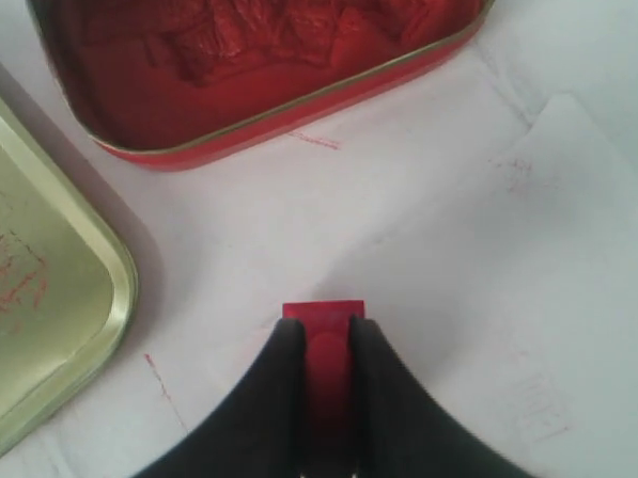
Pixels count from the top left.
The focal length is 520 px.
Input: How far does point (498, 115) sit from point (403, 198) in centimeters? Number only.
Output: 4.4
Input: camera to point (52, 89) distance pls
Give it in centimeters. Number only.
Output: 16.7
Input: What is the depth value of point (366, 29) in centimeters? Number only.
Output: 16.6
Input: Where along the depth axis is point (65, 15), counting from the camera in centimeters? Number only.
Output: 15.9
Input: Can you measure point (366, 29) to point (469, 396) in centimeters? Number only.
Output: 11.8
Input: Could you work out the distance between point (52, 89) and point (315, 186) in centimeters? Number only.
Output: 8.9
